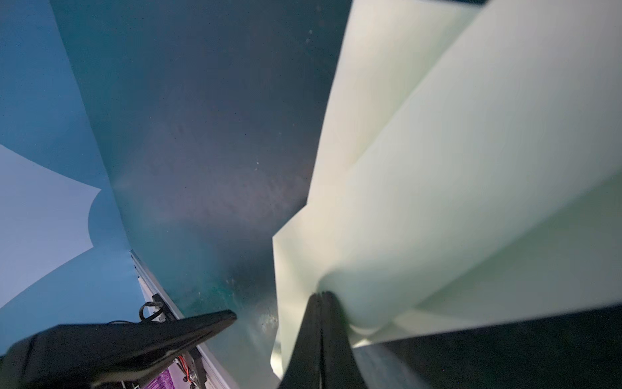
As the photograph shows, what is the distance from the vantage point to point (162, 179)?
0.744 ft

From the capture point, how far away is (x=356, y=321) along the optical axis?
9.2 cm

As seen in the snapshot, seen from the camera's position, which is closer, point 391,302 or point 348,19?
point 348,19

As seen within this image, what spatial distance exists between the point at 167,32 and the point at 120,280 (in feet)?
2.214

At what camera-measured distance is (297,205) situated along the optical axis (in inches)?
3.88

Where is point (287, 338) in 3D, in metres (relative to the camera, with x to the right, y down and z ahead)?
(-0.014, 0.079, 0.138)

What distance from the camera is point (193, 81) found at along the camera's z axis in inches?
5.02

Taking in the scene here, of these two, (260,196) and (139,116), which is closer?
(260,196)

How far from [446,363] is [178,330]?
138 mm

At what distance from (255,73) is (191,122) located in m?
0.077

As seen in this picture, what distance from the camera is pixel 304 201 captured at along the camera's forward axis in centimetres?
9.5

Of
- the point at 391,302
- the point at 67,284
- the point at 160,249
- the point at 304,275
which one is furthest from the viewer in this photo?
the point at 67,284

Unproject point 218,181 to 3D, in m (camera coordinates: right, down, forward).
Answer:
(-0.059, -0.008, 0.144)

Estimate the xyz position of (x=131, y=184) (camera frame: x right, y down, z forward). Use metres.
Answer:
(-0.276, -0.015, 0.348)

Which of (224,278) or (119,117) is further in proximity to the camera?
(119,117)

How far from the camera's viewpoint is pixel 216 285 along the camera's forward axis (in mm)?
206

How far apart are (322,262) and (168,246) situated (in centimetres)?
27.1

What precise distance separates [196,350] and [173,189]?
0.252 metres

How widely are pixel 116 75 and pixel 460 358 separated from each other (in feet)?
1.142

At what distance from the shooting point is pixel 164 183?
8.91 inches

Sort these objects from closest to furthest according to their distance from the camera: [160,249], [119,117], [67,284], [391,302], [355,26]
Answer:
[355,26], [391,302], [119,117], [160,249], [67,284]

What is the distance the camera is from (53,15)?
16.19 inches

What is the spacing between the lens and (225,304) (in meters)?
0.204
